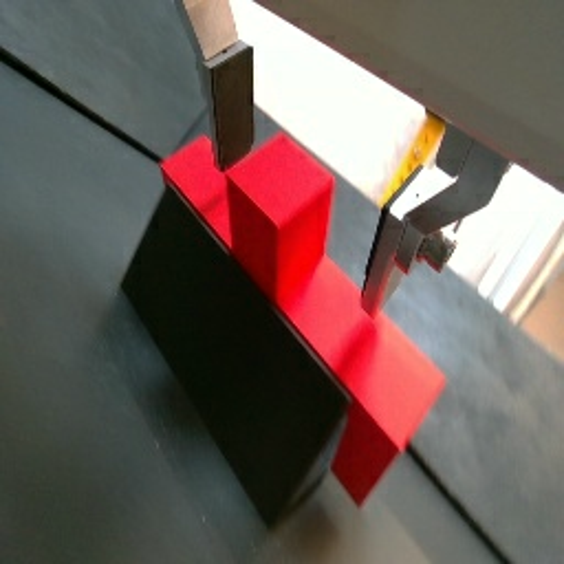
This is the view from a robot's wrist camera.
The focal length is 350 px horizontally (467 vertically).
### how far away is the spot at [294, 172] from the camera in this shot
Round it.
13 centimetres.

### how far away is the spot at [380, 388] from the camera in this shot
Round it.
13 centimetres.

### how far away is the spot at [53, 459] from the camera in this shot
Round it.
9 centimetres.

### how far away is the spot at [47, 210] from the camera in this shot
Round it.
19 centimetres.

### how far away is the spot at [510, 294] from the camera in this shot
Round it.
49 centimetres.

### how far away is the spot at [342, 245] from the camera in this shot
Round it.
44 centimetres.

